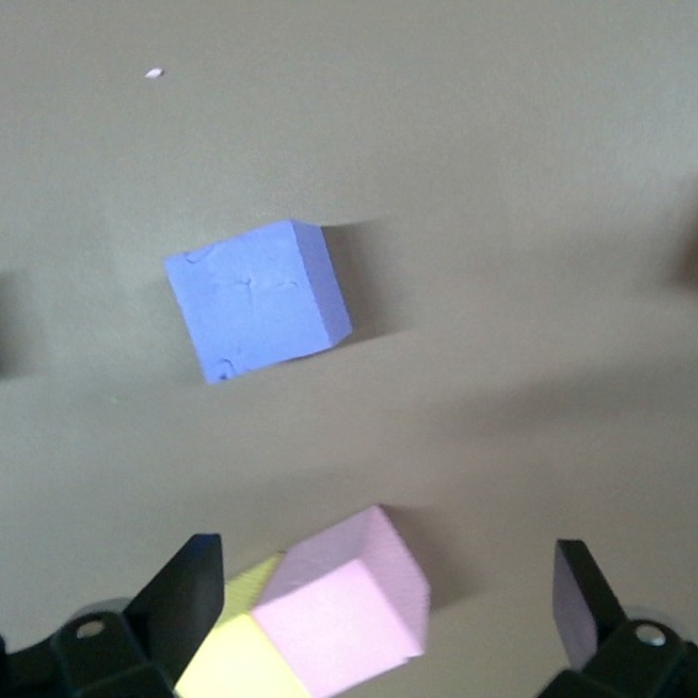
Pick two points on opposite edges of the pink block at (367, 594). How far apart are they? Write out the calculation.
True span ≈ 8.7 cm
Edge pixels: (275, 644), (419, 568)
Span in pixels = sqrt((419 - 275)^2 + (644 - 568)^2) = 163 px
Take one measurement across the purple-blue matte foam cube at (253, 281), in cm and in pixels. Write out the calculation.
True span ≈ 5.7 cm
Edge pixels: (239, 236), (279, 360)
Span in pixels = sqrt((279 - 239)^2 + (360 - 236)^2) = 130 px
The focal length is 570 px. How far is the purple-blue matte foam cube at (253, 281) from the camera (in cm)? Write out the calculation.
Distance = focal length * true span / span in pixels = 570 * 5.7 / 130 = 25.0 cm
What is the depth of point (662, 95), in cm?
28.2
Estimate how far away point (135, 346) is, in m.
0.318
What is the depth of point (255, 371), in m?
0.317
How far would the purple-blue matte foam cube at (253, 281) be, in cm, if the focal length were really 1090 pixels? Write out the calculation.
Distance = focal length * true span / span in pixels = 1090 * 5.7 / 130 = 47.8 cm
